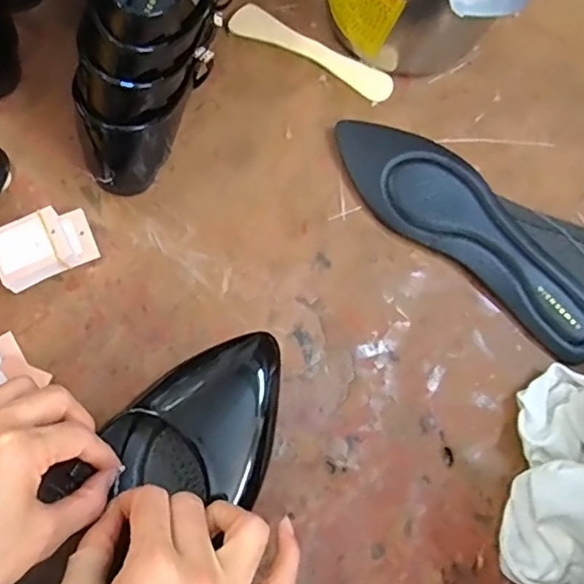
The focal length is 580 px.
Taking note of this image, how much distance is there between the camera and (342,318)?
16.56 inches

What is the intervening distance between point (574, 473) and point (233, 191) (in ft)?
0.929

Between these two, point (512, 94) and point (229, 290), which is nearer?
point (229, 290)

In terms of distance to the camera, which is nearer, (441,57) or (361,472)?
(361,472)

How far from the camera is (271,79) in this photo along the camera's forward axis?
46.3 centimetres

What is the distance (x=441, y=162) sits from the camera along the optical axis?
459 mm

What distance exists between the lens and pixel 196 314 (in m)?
0.401

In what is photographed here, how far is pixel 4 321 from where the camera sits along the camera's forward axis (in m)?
0.372

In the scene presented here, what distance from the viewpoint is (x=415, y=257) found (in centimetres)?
44.4

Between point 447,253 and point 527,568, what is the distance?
0.684 ft

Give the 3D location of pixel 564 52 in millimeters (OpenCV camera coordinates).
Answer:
(228, -206, 527)

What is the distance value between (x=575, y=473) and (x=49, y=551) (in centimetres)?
30.4

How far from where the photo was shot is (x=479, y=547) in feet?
1.294

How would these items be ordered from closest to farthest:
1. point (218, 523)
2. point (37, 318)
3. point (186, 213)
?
point (218, 523), point (37, 318), point (186, 213)

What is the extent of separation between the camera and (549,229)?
0.462 metres

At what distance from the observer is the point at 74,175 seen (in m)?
0.413

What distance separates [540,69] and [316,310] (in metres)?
0.291

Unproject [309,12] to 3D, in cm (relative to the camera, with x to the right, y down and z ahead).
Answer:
(1.3, -23.7, 48.9)

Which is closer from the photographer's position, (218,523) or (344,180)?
(218,523)

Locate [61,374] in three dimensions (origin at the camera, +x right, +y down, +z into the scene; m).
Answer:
(-0.156, 0.056, 0.373)

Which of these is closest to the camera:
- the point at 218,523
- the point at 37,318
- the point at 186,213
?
the point at 218,523

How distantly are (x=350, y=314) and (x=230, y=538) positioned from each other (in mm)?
188
